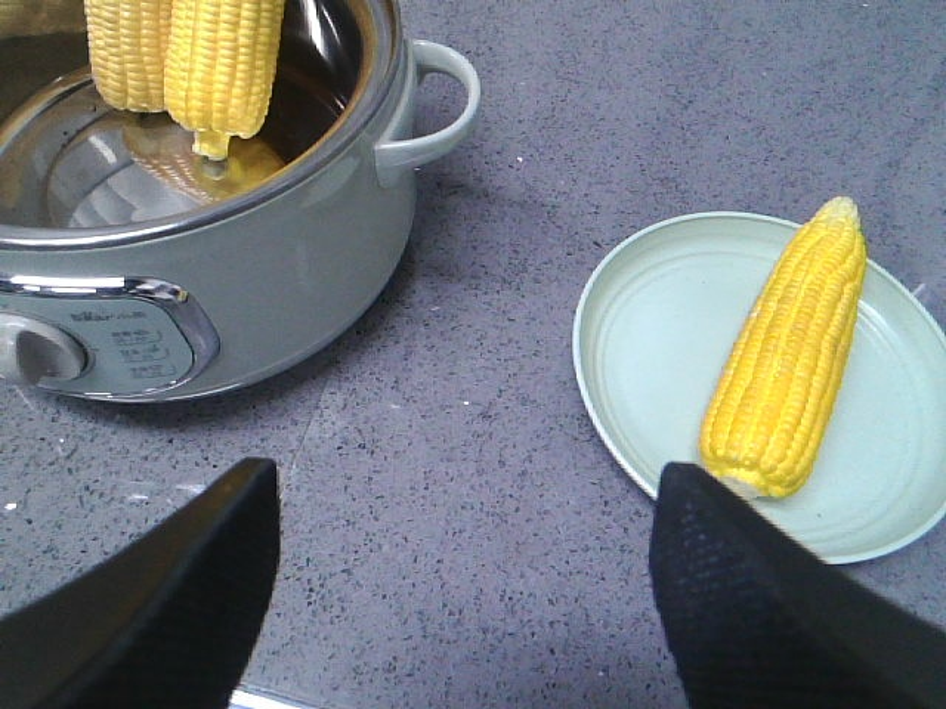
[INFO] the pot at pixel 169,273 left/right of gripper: left
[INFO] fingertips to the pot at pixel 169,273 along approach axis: 15.5 centimeters
